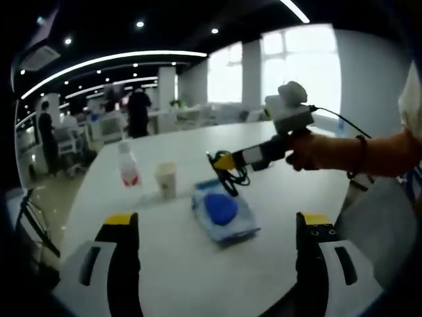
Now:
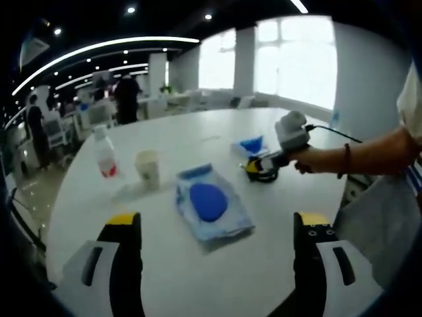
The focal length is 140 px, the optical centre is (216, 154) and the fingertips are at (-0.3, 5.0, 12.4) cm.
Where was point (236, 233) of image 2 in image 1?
[243, 234]
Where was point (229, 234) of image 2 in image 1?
[238, 235]
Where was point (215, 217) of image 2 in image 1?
[226, 221]
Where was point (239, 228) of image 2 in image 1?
[246, 230]
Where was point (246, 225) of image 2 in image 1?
[253, 227]
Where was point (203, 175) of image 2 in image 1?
[216, 185]
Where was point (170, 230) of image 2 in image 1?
[186, 233]
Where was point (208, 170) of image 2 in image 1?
[221, 181]
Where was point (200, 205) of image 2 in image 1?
[213, 211]
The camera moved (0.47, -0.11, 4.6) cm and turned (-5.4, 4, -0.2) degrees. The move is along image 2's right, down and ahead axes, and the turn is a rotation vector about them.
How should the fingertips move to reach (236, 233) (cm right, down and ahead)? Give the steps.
Same point in image 1: (243, 234)
Lens distortion: too large to triangulate
Estimated depth ≈ 21.2 cm
Right of the camera ≈ 3.3 cm
Down from the camera ≈ 13.4 cm
From the fingertips = (right, down, depth) - fingertips = (3.3, 13.4, 21.2) - (-0.3, 5.0, 12.4) = (3.6, 8.4, 8.8) cm
If I closed now, would that point be between the fingertips? no
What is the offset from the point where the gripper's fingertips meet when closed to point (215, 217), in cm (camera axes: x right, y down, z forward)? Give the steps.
Same point in image 1: (226, 221)
Lens distortion: too large to triangulate
Estimated depth ≈ 25.0 cm
Right of the camera ≈ -0.2 cm
Down from the camera ≈ 12.0 cm
From the fingertips = (right, down, depth) - fingertips = (-0.2, 12.0, 25.0) - (-0.3, 5.0, 12.4) = (0.1, 7.0, 12.6) cm
If I closed now, would that point be between the fingertips? no
